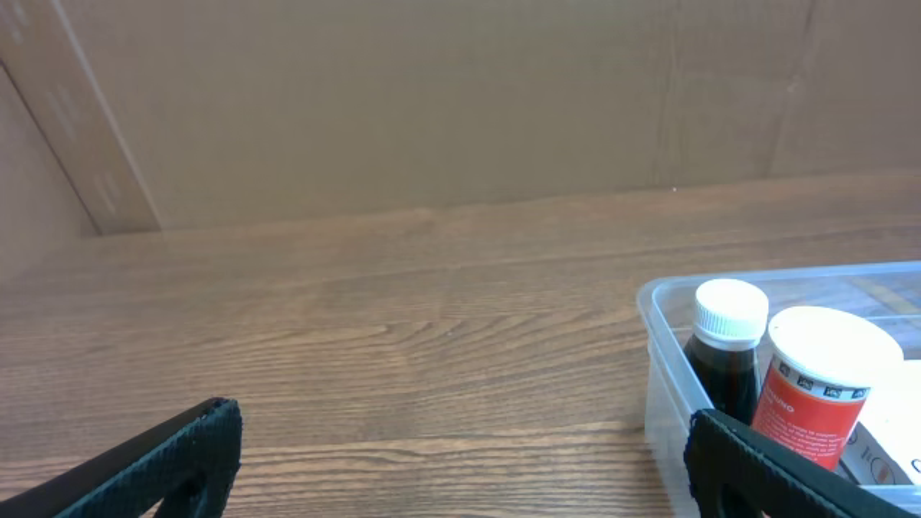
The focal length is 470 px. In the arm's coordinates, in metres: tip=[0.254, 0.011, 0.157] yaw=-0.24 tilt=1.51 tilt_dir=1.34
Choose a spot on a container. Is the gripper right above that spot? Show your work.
Container: pixel (871, 289)
Spot straight below the gripper: below the picture
Offset right in the picture ≈ 0.216 m
Offset up in the picture ≈ 0.145 m
Picture right, in the arm's axes = (cos(yaw), sin(yaw)) = (cos(-0.24), sin(-0.24)) = (0.971, -0.238)
Picture up, in the arm's axes = (-sin(yaw), cos(yaw)) = (0.238, 0.971)
Move = offset right × picture right + offset up × picture up = 0.216 × (0.971, -0.238) + 0.145 × (0.238, 0.971) = (0.244, 0.089) m
Target = tip + move = (0.254, 0.011) + (0.244, 0.089) = (0.498, 0.100) m
Distance to move = √(0.244² + 0.089²) = 0.260 m
Lined up (within 0.02 m)? 0.260 ≥ 0.02, so no
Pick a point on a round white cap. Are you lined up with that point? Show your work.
Round white cap: pixel (730, 318)
Spot straight below the gripper: below the picture
Offset right in the picture ≈ 0.112 m
Offset up in the picture ≈ 0.097 m
Picture right, in the arm's axes = (cos(yaw), sin(yaw)) = (cos(-0.24), sin(-0.24)) = (0.971, -0.238)
Picture up, in the arm's axes = (-sin(yaw), cos(yaw)) = (0.238, 0.971)
Move = offset right × picture right + offset up × picture up = 0.112 × (0.971, -0.238) + 0.097 × (0.238, 0.971) = (0.132, 0.068) m
Target = tip + move = (0.254, 0.011) + (0.132, 0.068) = (0.386, 0.079) m
Distance to move = √(0.132² + 0.068²) = 0.148 m
Lined up (within 0.02 m)? 0.148 ≥ 0.02, so no
